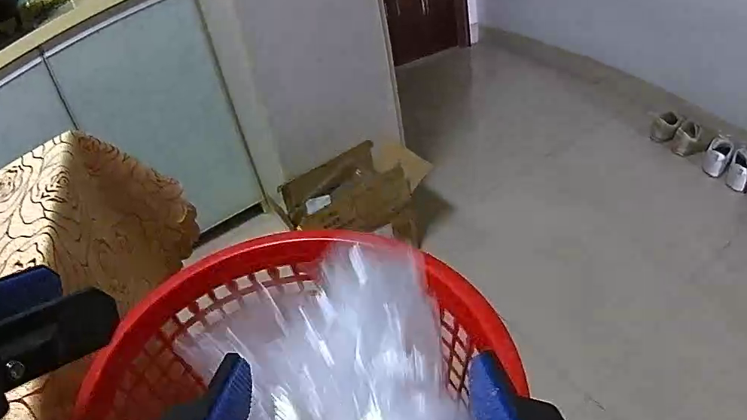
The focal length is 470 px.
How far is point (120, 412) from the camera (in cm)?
20.2
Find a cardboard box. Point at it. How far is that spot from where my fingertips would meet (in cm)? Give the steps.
Where the fingertips would meet: at (364, 377), depth: about 12.9 cm
Cardboard box: at (358, 191), depth: about 98.9 cm
Ahead = object depth - fingertip depth = 98.9 - 12.9 = 86.0 cm
Right of the fingertips: about -0.6 cm
Down from the fingertips: about -16.0 cm
Distance = sqrt(ahead^2 + right^2 + down^2) = sqrt(86.0^2 + (-0.6)^2 + (-16.0)^2) = 87.5 cm
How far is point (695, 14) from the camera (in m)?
1.122
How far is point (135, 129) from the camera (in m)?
1.008
